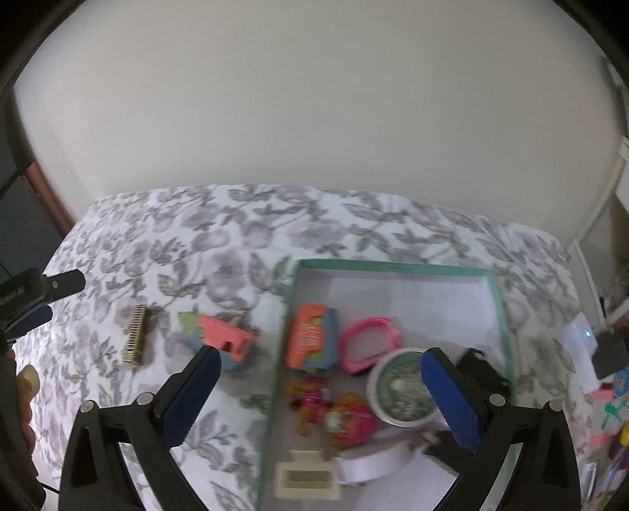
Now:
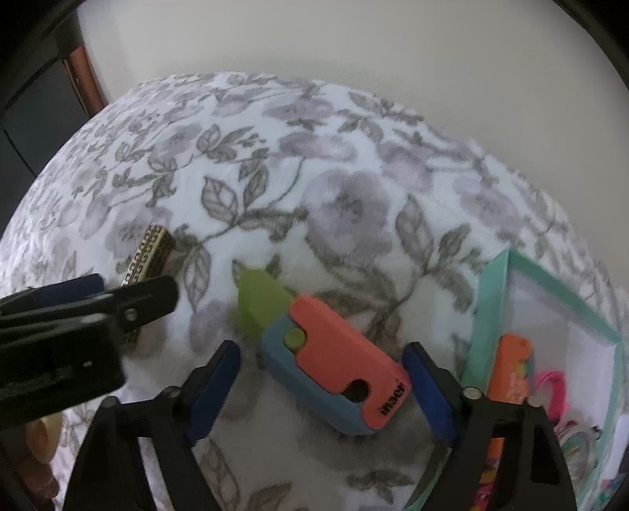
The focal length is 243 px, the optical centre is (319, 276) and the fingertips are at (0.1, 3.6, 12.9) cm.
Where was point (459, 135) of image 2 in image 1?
[302, 189]
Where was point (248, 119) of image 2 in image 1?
[174, 232]
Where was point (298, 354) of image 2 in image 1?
[203, 339]
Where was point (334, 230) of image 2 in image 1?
[218, 285]
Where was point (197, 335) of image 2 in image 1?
[168, 348]
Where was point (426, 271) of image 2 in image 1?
[264, 290]
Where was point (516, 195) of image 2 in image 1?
[344, 213]
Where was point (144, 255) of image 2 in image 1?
[137, 322]
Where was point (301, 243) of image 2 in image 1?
[205, 296]
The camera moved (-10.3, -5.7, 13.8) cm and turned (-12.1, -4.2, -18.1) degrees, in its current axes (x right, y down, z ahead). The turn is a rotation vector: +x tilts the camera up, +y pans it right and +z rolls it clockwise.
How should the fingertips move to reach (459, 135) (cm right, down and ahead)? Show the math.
Same point in image 1: (302, 189)
Lens distortion: too large to triangulate
Depth by eye ≈ 20.9 cm
Right of the camera ≈ 16.2 cm
Down from the camera ≈ -16.3 cm
Offset = (right, down, depth) - fingertips = (16.2, -16.3, 20.9) - (0.1, 3.6, 12.9) = (16.1, -19.9, 8.0) cm
Between the fingers? no
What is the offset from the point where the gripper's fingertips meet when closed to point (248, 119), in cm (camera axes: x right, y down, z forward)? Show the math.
Same point in image 1: (174, 232)
Lens distortion: too large to triangulate
Depth by eye ≈ 20.6 cm
Right of the camera ≈ -7.4 cm
Down from the camera ≈ -16.4 cm
Offset = (right, down, depth) - fingertips = (-7.4, -16.4, 20.6) - (0.1, 3.6, 12.9) = (-7.5, -20.0, 7.7) cm
Between the fingers? no
